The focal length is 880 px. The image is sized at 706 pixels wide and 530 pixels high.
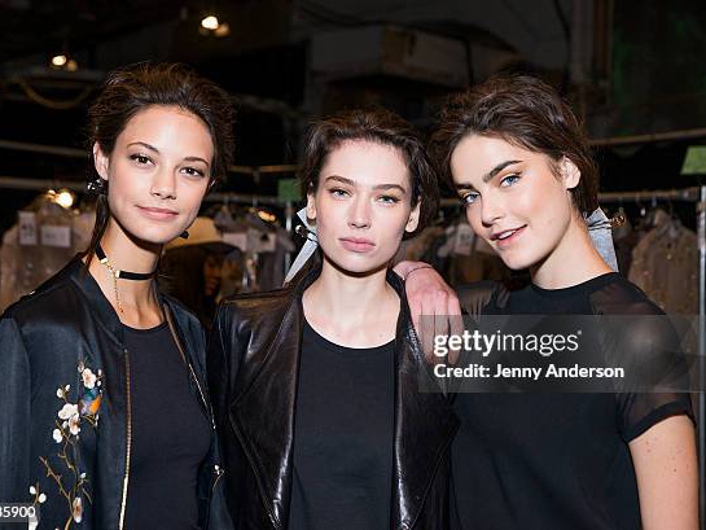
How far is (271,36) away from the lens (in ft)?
25.3

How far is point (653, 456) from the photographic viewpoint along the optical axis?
174cm

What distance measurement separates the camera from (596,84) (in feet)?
20.5

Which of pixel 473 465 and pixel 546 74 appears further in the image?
pixel 546 74

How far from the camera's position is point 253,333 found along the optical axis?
2.20 metres

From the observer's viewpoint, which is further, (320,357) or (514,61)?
(514,61)

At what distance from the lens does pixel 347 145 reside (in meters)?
2.22

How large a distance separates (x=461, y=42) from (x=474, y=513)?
221 inches

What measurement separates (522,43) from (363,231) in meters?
5.40

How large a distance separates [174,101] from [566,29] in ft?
16.4

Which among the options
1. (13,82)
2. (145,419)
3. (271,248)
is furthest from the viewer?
(13,82)

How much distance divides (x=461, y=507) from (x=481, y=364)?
1.11ft

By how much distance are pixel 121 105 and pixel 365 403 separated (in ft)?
3.09

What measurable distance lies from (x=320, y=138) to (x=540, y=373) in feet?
2.69

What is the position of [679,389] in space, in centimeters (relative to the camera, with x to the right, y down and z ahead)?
(66, 25, 177)

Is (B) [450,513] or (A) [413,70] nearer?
(B) [450,513]

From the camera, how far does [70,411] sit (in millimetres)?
1894

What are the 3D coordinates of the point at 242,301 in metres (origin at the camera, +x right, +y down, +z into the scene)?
(-0.28, 0.09, 2.26)

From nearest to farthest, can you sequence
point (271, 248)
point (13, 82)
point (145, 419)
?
point (145, 419), point (271, 248), point (13, 82)

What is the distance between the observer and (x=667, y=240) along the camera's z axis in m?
4.10

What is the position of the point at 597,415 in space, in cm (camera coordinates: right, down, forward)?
(52, 32, 185)

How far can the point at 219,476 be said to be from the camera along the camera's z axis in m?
2.20

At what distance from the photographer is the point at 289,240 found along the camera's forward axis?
5.08m
